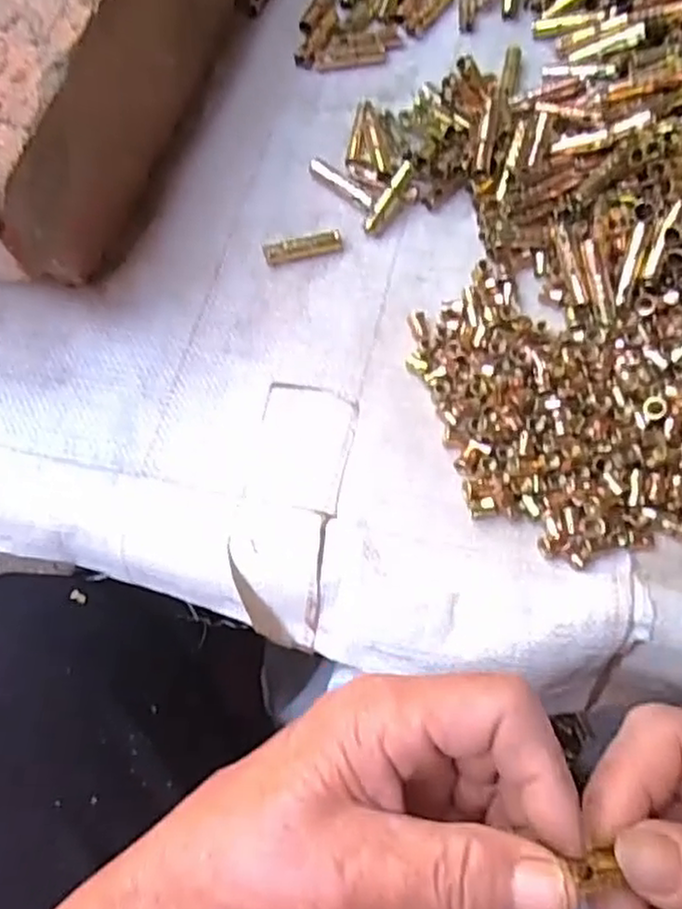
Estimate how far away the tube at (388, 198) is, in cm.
36.1
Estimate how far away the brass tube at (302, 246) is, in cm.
35.8
